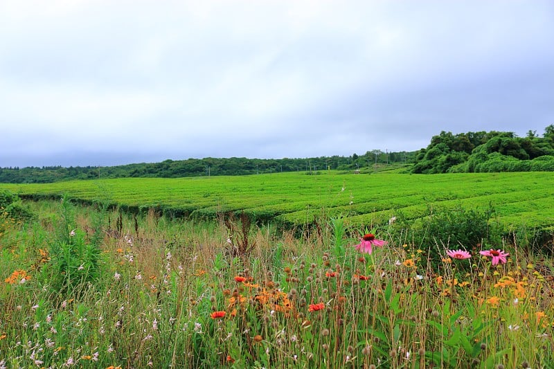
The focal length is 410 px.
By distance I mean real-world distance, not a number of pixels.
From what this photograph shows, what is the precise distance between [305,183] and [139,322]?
18.0 meters

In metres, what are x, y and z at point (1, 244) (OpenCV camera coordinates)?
(-4.33, 0.95, 6.43)

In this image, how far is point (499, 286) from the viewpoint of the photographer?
3254 millimetres

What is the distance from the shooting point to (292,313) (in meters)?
2.53

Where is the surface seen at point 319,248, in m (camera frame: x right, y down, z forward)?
(0.51, 0.76, 4.89)

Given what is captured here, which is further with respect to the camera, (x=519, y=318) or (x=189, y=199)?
(x=189, y=199)

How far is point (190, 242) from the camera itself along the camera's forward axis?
6.73m

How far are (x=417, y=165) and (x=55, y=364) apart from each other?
40.2 metres

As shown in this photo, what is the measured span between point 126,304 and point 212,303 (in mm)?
1057

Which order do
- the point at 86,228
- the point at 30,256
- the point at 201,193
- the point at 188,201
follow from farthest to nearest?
the point at 201,193
the point at 188,201
the point at 86,228
the point at 30,256

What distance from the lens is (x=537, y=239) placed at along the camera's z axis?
5758 millimetres

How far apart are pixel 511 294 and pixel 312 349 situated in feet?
4.65

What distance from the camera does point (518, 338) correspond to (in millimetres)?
2205

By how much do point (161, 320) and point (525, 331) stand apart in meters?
2.29

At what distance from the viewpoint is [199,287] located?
3.33m

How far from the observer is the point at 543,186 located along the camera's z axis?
13.2 m

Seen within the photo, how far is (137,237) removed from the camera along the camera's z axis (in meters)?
6.97

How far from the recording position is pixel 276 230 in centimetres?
788

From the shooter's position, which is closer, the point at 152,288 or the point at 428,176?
the point at 152,288

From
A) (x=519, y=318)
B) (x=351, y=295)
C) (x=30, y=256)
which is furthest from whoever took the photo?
(x=30, y=256)

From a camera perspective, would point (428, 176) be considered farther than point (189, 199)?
Yes

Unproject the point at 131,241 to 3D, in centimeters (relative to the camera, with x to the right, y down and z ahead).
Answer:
(-203, 80, 573)

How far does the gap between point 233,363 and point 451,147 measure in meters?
44.3
